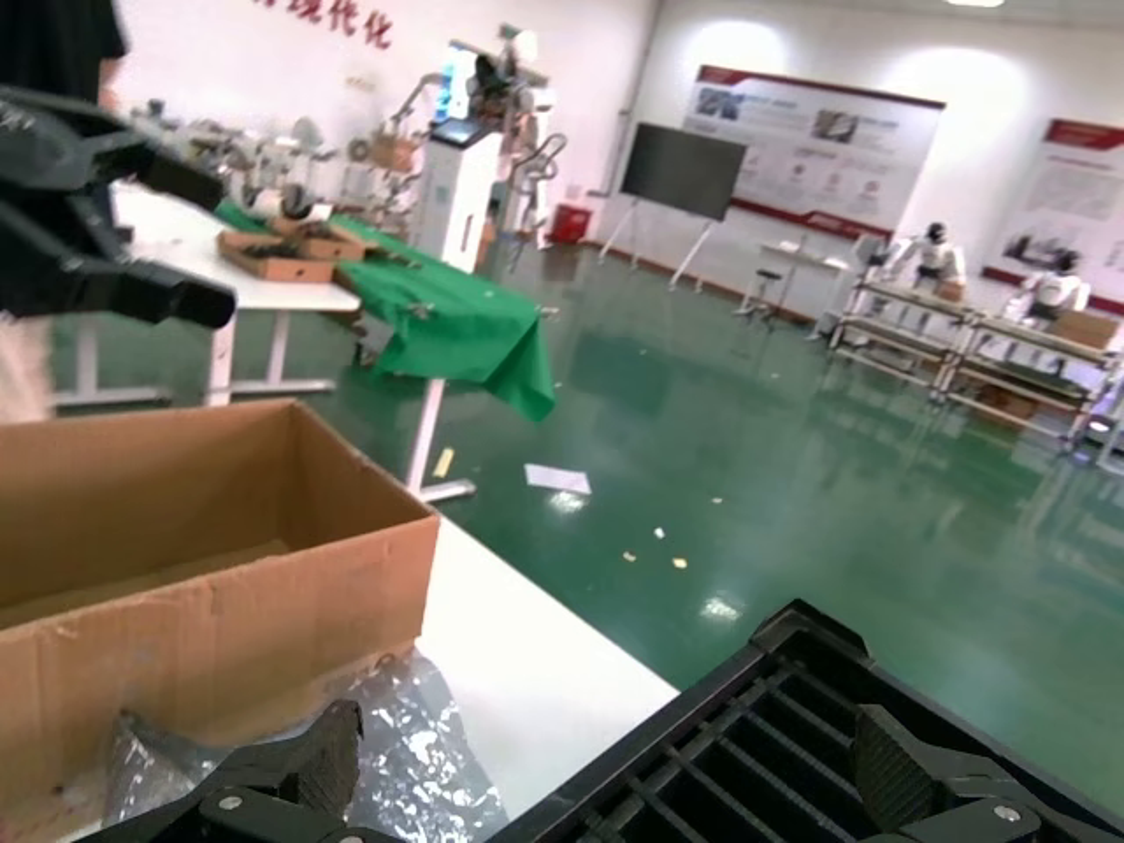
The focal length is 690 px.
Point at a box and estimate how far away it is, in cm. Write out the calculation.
Location: (287, 271)
Endpoints: (220, 253), (332, 264)
Apparent size = sqrt((332 - 220)**2 + (264 - 253)**2) = 113 px
Physical size ~ 26.8 cm
Distance from the camera = focal length * physical size / apparent size = 690 * 26.8 / 113 = 163.6 cm
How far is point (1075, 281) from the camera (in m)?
5.270
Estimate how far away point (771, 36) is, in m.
6.606
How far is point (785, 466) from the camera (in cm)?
354.6
